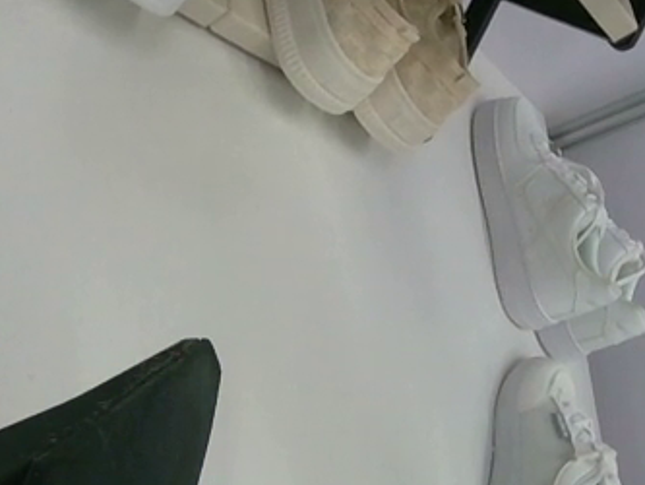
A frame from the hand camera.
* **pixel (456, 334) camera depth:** 672 millimeters
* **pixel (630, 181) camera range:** 1016 millimeters
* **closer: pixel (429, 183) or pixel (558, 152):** pixel (429, 183)
